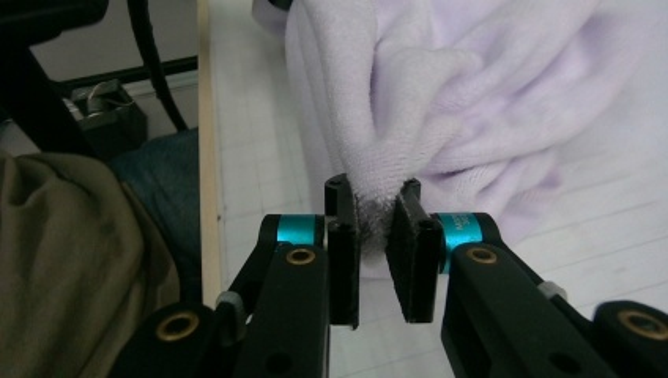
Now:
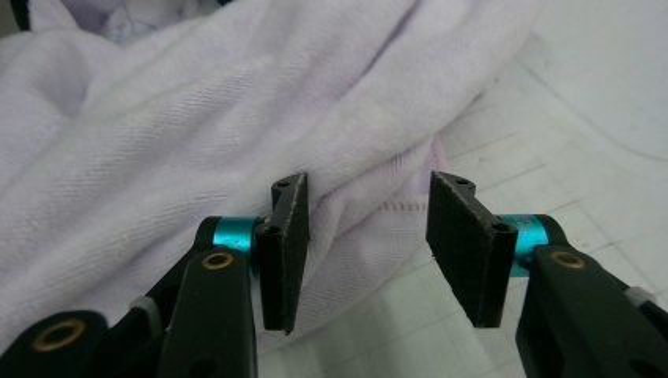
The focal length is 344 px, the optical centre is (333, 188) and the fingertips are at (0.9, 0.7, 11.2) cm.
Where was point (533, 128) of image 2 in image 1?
[621, 149]
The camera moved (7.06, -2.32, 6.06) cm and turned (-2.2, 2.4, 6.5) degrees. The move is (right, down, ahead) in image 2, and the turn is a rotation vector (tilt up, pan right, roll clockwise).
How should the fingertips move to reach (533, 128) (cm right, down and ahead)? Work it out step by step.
Same point in image 1: (621, 149)
Lens distortion: small
Corrected for the turn = (621, 149) rotated by (2.2, -2.4, -6.5) degrees = (592, 106)
Shift in x = 592 - 533 = 59 px
Pixels from centre = 592 - 333 = 259 px
Depth = (focal length × move right - pixels from centre × move ahead) / shift = (344 × 7.06 - 259 × 6.06) / 59 = (2428.64 - 1569.54) / 59 = 859.1 / 59 = 14.6 cm
Right of the camera = (x - centre x) × depth / focal length = (533 - 333) × 14.6 / 344 = 8.5 cm
Down from the camera = (y - centre y) × depth / focal length = (128 - 188) × 14.6 / 344 = -2.5 cm
From the fingertips = (right, down, depth) - fingertips = (8.5, -2.5, 14.6) - (0.9, 0.7, 11.2) = (7.6, -3.2, 3.4) cm
Is that point where the fingertips would close? no
